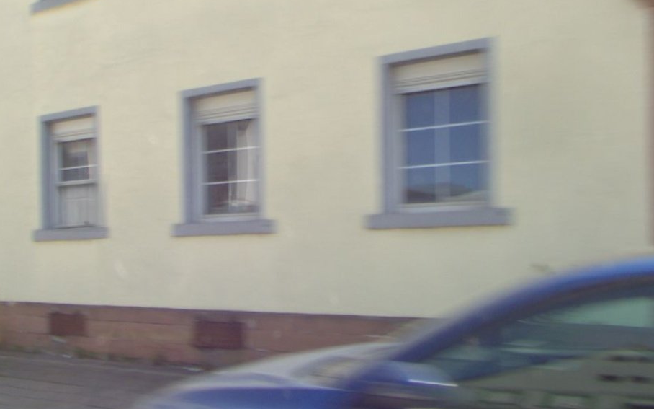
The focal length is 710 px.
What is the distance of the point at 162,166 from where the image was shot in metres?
8.32

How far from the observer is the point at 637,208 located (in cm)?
618

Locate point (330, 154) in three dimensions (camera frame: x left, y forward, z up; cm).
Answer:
(-1, 741, 49)

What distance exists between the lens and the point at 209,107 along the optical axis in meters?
8.31

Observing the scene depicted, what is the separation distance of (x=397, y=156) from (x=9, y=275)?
18.9 feet

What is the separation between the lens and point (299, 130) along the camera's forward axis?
7.57m

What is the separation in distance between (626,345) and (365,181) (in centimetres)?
521

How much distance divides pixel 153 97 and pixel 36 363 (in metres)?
3.45

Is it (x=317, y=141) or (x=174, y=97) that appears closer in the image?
(x=317, y=141)

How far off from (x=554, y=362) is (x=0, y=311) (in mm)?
8250

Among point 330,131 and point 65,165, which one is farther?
point 65,165

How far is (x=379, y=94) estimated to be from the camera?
7142 mm

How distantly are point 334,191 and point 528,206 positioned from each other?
187 centimetres

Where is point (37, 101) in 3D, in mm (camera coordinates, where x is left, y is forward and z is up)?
(3930, 9290, 1362)

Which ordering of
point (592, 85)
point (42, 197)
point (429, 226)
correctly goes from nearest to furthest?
point (592, 85), point (429, 226), point (42, 197)

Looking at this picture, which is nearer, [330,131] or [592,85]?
[592,85]

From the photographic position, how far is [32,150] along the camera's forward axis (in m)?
9.33

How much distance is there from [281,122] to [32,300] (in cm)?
442

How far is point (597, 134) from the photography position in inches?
250

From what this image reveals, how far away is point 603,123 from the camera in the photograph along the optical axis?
20.8 feet

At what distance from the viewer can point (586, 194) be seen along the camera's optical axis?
6.37m

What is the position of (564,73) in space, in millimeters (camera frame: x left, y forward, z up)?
(-1994, 6489, 1063)

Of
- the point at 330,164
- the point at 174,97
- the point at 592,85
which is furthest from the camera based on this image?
the point at 174,97
